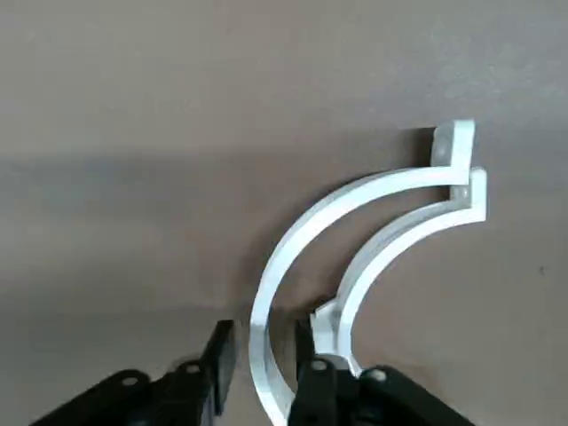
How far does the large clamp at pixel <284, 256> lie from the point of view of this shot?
14.6 cm
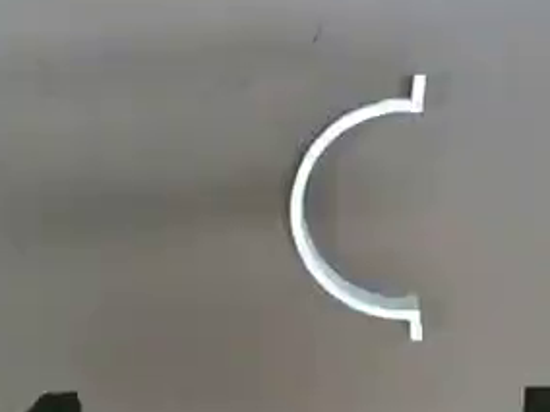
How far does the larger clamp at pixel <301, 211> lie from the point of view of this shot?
54.3 cm
